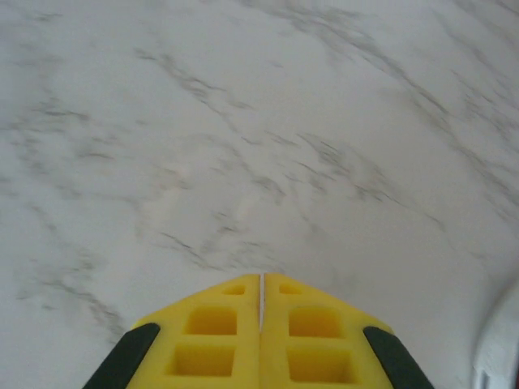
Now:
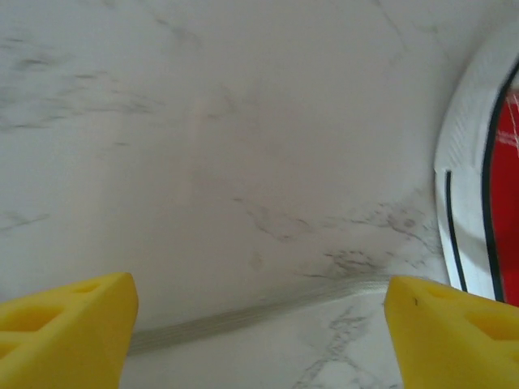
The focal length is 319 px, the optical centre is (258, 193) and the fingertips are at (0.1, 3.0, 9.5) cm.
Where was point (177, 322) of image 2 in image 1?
out of view
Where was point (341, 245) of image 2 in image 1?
out of view
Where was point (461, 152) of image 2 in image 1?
[496, 362]
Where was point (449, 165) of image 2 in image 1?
[486, 368]
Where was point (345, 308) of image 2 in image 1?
out of view
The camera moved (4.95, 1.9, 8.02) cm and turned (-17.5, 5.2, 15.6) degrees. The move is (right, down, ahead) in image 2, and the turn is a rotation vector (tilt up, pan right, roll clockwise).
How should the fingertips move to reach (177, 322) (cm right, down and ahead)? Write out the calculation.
Match in image 1: out of view, so can't triangulate
Estimated depth ≈ 12.6 cm
Right of the camera = (x - centre x) * depth / focal length = (177 - 258) * 12.6 / 319 = -3.2 cm
Down from the camera = (y - centre y) * depth / focal length = (322 - 193) * 12.6 / 319 = 5.1 cm
From the fingertips = (right, down, depth) - fingertips = (-3.2, 5.1, 12.6) - (0.1, 3.0, 9.5) = (-3.3, 2.1, 3.1) cm
Between the fingers? no
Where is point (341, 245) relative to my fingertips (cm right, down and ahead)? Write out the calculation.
Match in image 1: out of view, so can't triangulate
Estimated depth ≈ 14.5 cm
Right of the camera = (x - centre x) * depth / focal length = (341 - 258) * 14.5 / 319 = 3.8 cm
Down from the camera = (y - centre y) * depth / focal length = (245 - 193) * 14.5 / 319 = 2.4 cm
From the fingertips = (right, down, depth) - fingertips = (3.8, 2.4, 14.5) - (0.1, 3.0, 9.5) = (3.7, -0.6, 5.0) cm
Between the fingers? no
